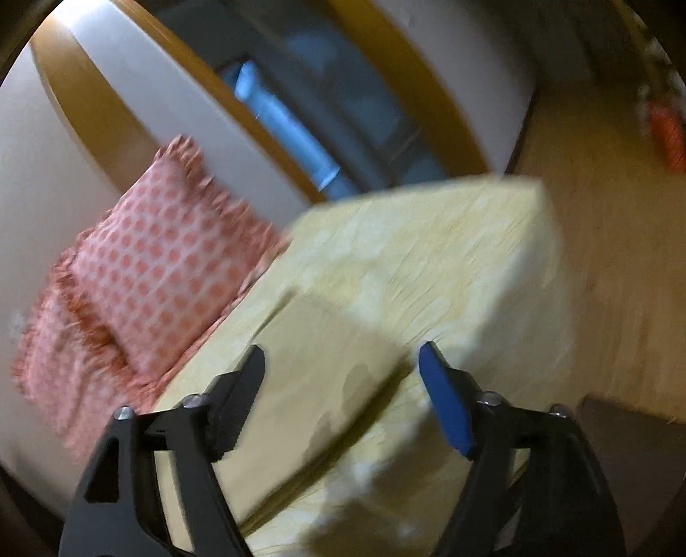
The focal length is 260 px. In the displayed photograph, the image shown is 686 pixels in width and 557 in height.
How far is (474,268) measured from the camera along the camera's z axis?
0.14 m

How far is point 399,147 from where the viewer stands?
1.34 metres

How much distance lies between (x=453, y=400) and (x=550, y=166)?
6.980ft

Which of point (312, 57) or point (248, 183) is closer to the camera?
point (248, 183)

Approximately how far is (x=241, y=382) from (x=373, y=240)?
206mm

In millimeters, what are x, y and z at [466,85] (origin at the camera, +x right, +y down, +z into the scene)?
(933, -1459, 1410)

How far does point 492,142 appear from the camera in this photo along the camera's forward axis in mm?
1614

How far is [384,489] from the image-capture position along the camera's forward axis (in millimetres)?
95

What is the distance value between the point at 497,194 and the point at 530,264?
0.236 ft

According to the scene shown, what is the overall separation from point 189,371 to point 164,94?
2.392 feet

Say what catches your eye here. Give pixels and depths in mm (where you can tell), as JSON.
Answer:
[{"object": "wooden floor", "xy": [613, 256]}, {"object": "window", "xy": [300, 141]}, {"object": "bed", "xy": [450, 256], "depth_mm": 167}, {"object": "pants", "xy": [313, 369]}]

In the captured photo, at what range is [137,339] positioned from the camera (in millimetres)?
392

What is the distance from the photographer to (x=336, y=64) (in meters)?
1.07

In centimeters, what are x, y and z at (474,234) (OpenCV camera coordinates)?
(9.2, -3.2, 16.5)

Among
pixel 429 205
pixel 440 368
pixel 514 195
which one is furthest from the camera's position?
pixel 429 205

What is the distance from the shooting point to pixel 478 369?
114 millimetres

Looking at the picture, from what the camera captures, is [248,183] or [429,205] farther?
[248,183]

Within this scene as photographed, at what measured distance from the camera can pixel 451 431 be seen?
6.7cm
